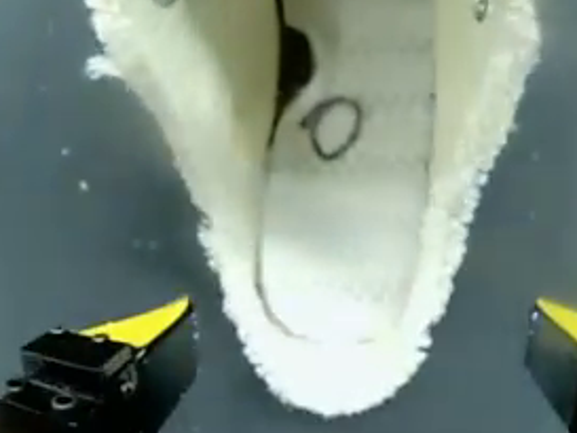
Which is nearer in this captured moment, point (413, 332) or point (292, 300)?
point (413, 332)

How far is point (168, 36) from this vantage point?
0.324ft

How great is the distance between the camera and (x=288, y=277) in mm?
172

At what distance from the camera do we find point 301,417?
0.181 m

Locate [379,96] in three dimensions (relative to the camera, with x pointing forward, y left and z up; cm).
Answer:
(16.9, -3.5, 4.7)

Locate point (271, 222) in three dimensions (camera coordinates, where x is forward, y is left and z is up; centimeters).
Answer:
(17.3, 0.7, -0.2)

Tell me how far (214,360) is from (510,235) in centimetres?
13.4

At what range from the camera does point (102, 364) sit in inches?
3.06

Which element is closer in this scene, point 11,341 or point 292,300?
point 292,300

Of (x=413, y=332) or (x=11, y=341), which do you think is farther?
(x=11, y=341)

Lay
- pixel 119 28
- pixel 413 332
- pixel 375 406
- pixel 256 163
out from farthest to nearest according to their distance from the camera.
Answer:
pixel 375 406
pixel 256 163
pixel 413 332
pixel 119 28

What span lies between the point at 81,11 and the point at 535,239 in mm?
232

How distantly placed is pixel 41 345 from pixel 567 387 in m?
0.110

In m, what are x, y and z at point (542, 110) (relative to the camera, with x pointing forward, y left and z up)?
(0.167, -0.108, 0.044)

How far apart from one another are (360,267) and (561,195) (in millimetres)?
93

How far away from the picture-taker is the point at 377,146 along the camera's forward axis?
0.168 meters

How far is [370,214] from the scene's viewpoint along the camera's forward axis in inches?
6.65

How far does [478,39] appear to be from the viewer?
3.38 inches

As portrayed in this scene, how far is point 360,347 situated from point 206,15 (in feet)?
0.419

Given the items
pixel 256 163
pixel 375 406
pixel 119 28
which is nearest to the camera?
pixel 119 28

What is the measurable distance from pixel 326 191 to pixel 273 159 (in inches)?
0.93

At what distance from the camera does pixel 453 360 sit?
0.174 meters

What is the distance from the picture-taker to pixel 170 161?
0.594ft
